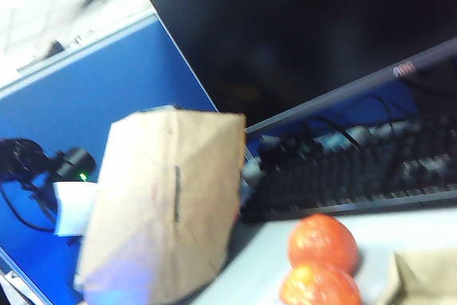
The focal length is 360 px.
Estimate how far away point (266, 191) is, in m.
0.66
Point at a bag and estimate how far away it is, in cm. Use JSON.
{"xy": [165, 211], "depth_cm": 48.9}
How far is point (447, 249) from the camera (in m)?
0.30
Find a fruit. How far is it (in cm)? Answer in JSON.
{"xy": [320, 238], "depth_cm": 38.5}
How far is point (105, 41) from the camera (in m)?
0.81
